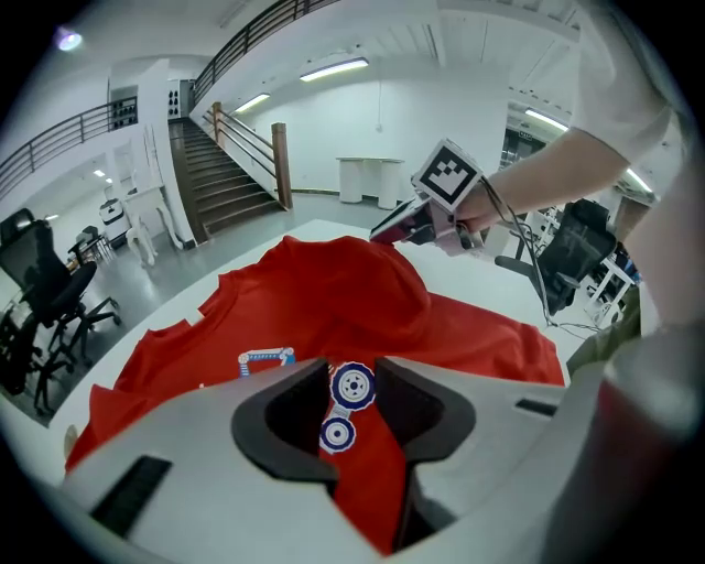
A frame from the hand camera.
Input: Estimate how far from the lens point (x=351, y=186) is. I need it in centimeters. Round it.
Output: Approximately 263 cm.
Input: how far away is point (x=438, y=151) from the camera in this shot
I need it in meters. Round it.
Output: Depth: 0.15 m.
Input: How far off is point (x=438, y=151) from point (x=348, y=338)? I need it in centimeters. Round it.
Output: About 23 cm apart.
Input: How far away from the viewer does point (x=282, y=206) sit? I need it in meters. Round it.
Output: It's about 2.40 m away.
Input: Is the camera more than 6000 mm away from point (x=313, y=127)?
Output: no
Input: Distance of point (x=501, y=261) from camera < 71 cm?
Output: no
